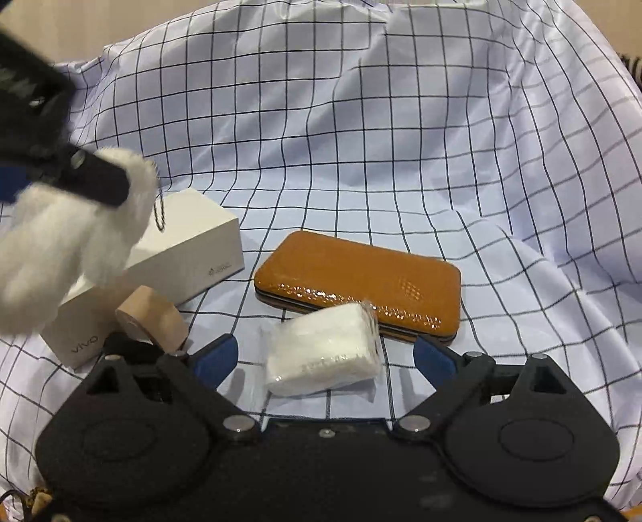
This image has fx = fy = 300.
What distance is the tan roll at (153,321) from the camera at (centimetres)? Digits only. 15.6
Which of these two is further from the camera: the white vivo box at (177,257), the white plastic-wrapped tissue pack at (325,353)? white vivo box
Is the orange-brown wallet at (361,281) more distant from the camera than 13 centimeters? yes
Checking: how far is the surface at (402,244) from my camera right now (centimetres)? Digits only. 29.3
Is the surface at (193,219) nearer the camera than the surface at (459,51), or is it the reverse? surface at (193,219)
